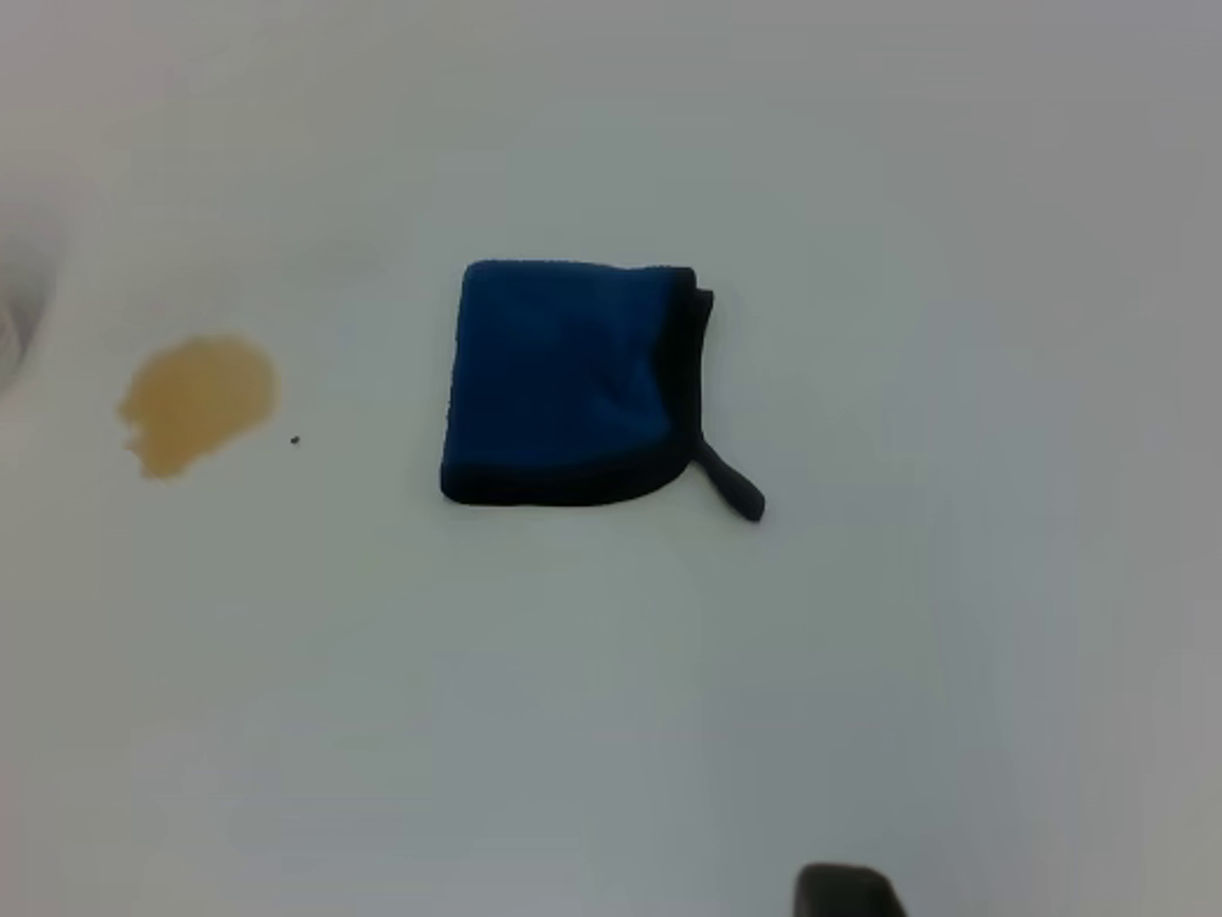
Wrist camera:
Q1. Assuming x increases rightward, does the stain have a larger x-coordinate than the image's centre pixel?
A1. no

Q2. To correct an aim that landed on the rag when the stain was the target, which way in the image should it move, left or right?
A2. left

